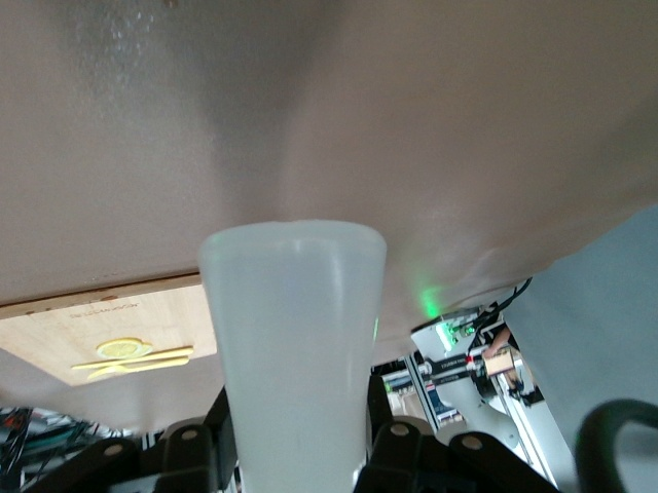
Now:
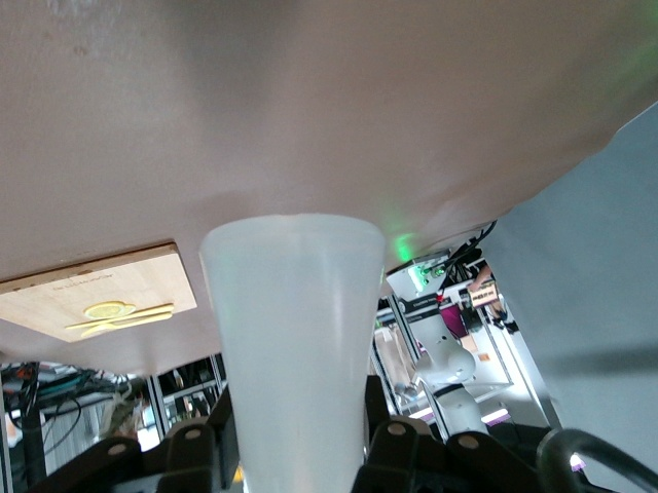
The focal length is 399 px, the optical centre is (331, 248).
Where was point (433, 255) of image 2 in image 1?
[462, 312]
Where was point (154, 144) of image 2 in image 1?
[220, 141]
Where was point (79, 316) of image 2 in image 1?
[90, 354]
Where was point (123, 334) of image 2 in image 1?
[131, 380]
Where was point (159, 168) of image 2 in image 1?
[217, 174]
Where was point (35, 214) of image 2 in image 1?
[69, 218]
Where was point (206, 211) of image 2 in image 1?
hidden
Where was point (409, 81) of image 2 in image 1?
[500, 94]
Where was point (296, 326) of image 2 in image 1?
moved
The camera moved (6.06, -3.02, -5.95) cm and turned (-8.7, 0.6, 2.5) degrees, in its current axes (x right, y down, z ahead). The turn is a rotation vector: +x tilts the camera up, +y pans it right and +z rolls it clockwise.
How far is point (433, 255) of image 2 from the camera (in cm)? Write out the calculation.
Match in image 1: (462, 312)
Lens distortion: small
Without the rotation = (462, 312) rotated by (8.7, -0.6, -2.5) degrees = (457, 245)
Shift in x = 457 - 433 = 24 px
Pixels from centre = 457 - 331 = 126 px
Depth = (focal length * move right - pixels from centre * move ahead) / shift = (399 * 6.06 - 126 * (-5.95)) / 24 = (2417.94 - (-749.7)) / 24 = 3167.64 / 24 = 132.0 cm
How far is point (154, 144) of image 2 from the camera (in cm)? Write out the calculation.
Match in image 1: (220, 141)
Lens distortion: small
Without the rotation = (220, 141) rotated by (8.7, -0.6, -2.5) degrees = (203, 78)
Shift in y = 78 - 144 = -66 px
Pixels from centre = 78 - 248 = -170 px
Depth = (focal length * move down - pixels from centre * move ahead) / shift = (399 * (-3.02) - (-170) * (-5.95)) / (-66) = (-1204.98 - 1011.5) / (-66) = -2216.48 / (-66) = 33.6 cm
